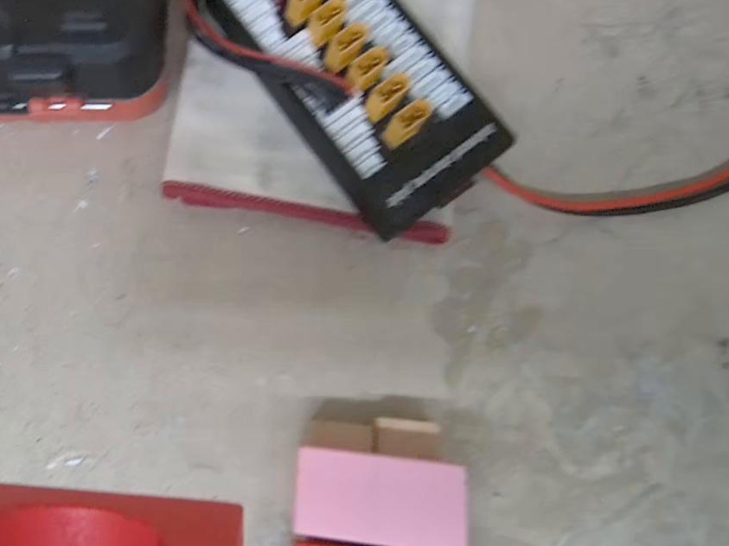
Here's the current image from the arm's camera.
**Tell me which of the spot at [569, 260] and the spot at [25, 230] is more distant from the lens.**
The spot at [569, 260], by depth.

**Which one is more in the foreground, the spot at [201, 85] or the spot at [660, 243]?**
The spot at [201, 85] is nearer.

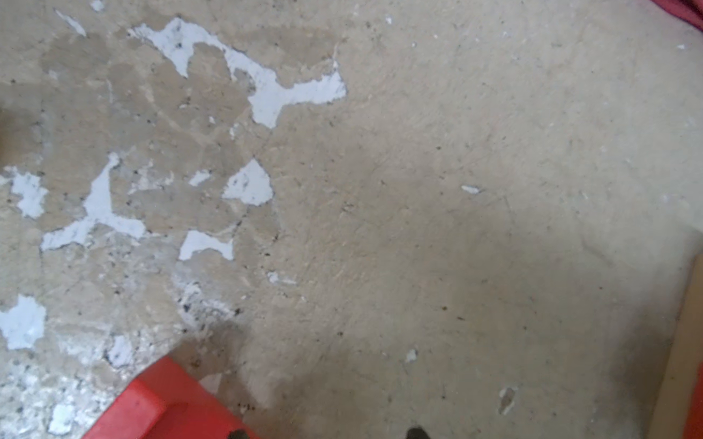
**Tell me which of the spot at [204, 398] and the spot at [490, 422] is more distant from the lens.**
The spot at [490, 422], by depth.

**Which one is more in the foreground, the spot at [141, 161] or the spot at [442, 95]?**
The spot at [141, 161] is nearer.

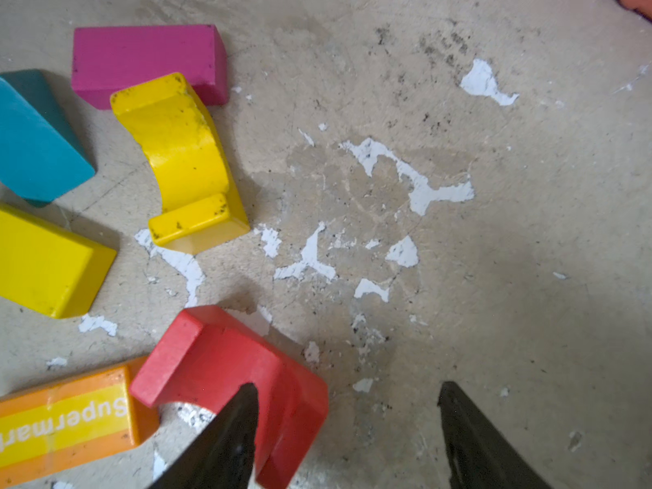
**Which one is more in the foreground, the spot at [544, 61] or the spot at [641, 436]?**
The spot at [641, 436] is nearer.

